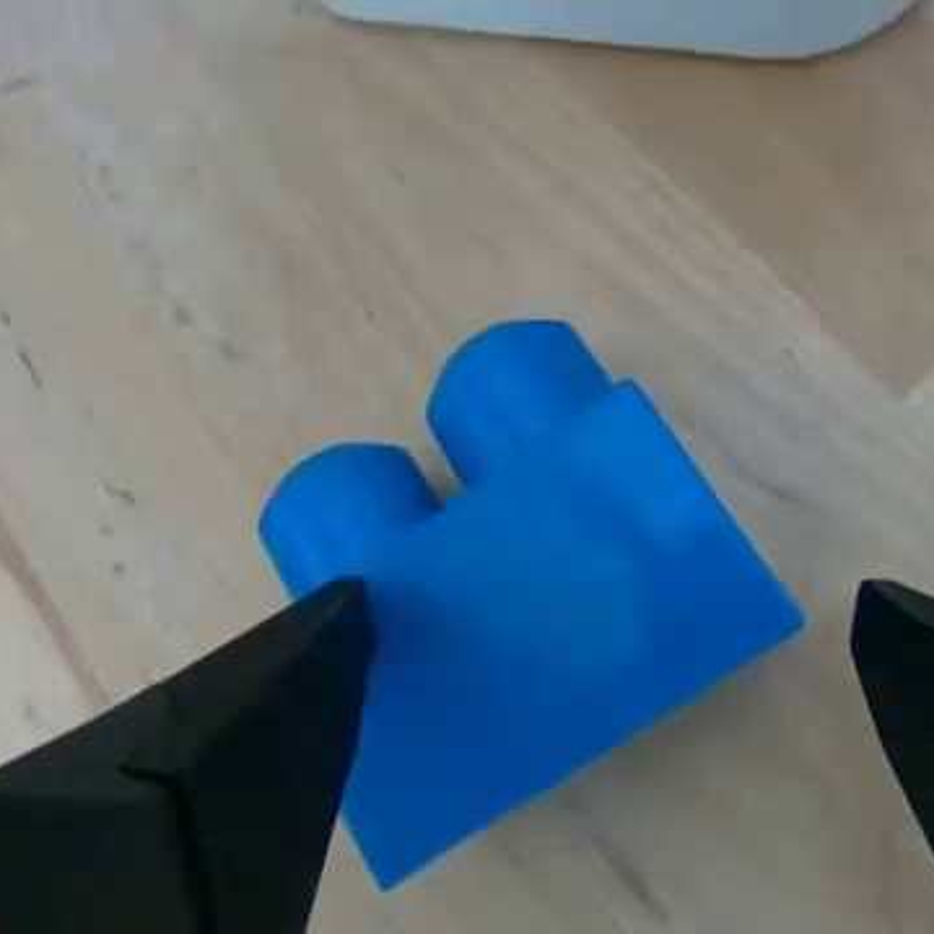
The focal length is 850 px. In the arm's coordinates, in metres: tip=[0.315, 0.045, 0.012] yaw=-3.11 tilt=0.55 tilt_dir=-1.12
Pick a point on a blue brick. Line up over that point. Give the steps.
Blue brick: at (530, 598)
Spot straight below the gripper: (616, 614)
Offset right in the picture: about -0.010 m
Offset up in the picture: about 0.002 m
Picture right, in the arm's axes = (cos(yaw), sin(yaw)) = (cos(-3.11), sin(-3.11)) = (-1.000, -0.032)
Picture up, in the arm's axes = (-sin(yaw), cos(yaw)) = (0.032, -1.000)
Move = offset right * picture right + offset up * picture up = -0.010 * (-1.000, -0.032) + 0.002 * (0.032, -1.000) = (0.010, -0.002) m
Goal = tip + move = (0.315, 0.045) + (0.010, -0.002) = (0.325, 0.043) m
Distance to move = sqrt(0.010^2 + (-0.002)^2) = 0.010 m
Already lined up (within 0.02 m)? 0.010 < 0.02, so yes
